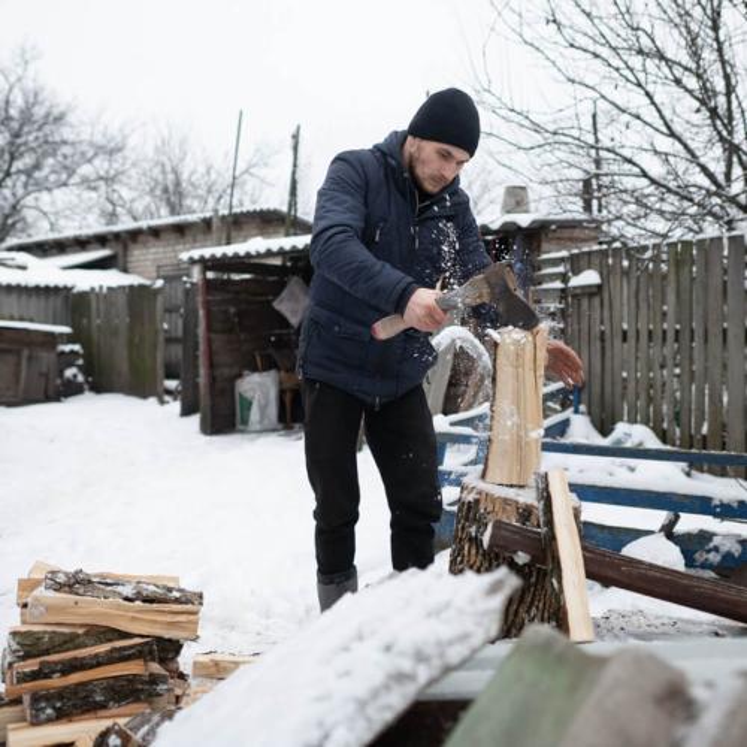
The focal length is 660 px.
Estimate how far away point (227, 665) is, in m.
2.16
